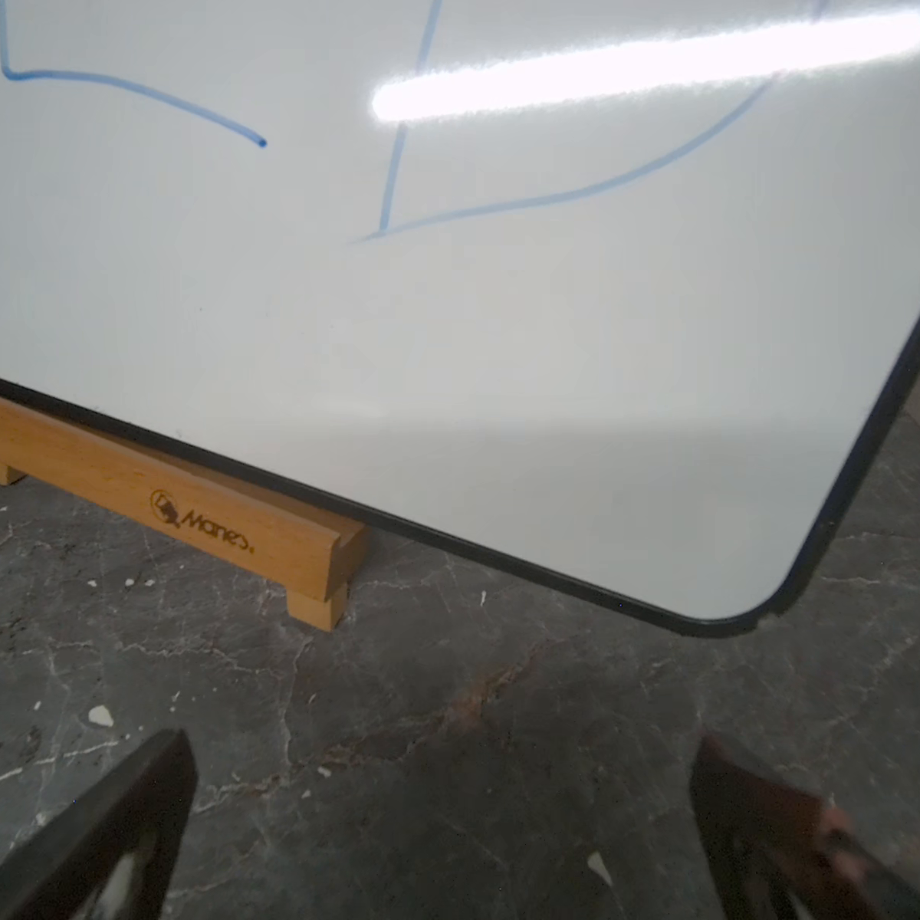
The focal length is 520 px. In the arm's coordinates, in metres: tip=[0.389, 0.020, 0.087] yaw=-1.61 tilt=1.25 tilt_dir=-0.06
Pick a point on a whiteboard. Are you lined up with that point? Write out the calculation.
Whiteboard: pixel (545, 317)
Where the gripper would land, going straight down: (433, 848)
Error right in the picture ≈ 0.020 m
Error up in the picture ≈ 0.088 m
Picture right, in the arm's axes = (cos(yaw), sin(yaw)) = (cos(-1.61), sin(-1.61)) = (-0.039, -0.999)
Picture up, in the arm's axes = (-sin(yaw), cos(yaw)) = (0.999, -0.039)
Move = error right × picture right + error up × picture up = 0.020 × (-0.039, -0.999) + 0.088 × (0.999, -0.039) = (0.087, -0.023) m
New position = tip + move = (0.389, 0.020) + (0.087, -0.023) = (0.476, -0.003) m
Length of the move = √(0.087² + (-0.023)²) = 0.090 m
Lined up (within 0.02 m)? 0.090 ≥ 0.02, so no
